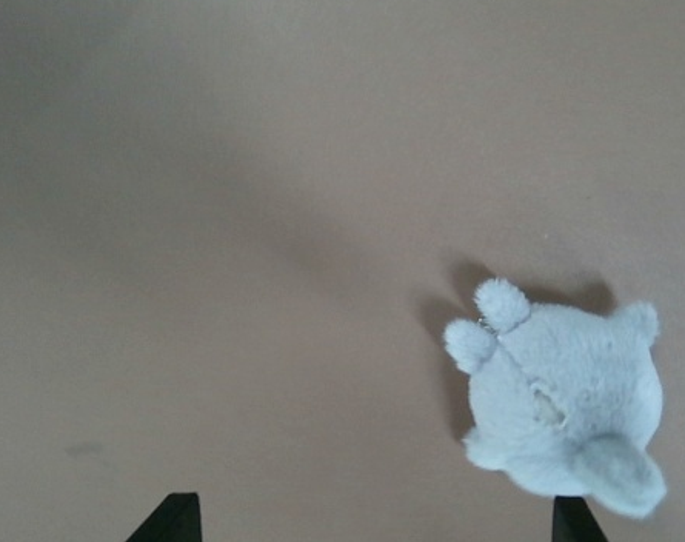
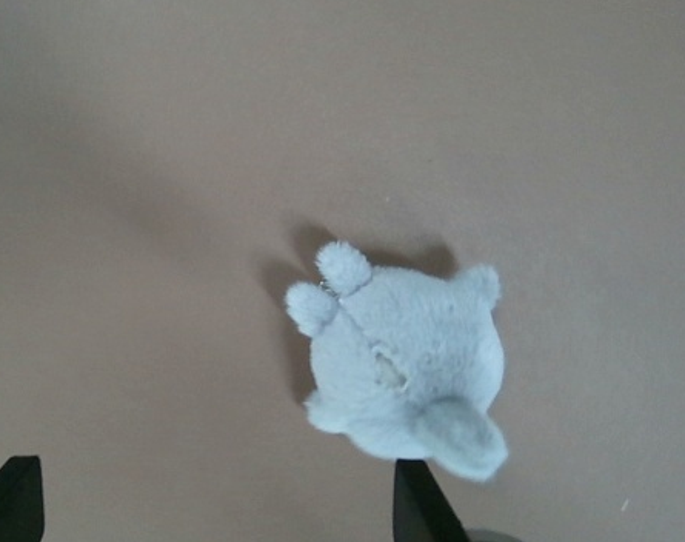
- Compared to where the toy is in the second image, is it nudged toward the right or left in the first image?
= right
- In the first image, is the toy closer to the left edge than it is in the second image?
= no
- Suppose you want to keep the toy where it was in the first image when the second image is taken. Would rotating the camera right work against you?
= yes
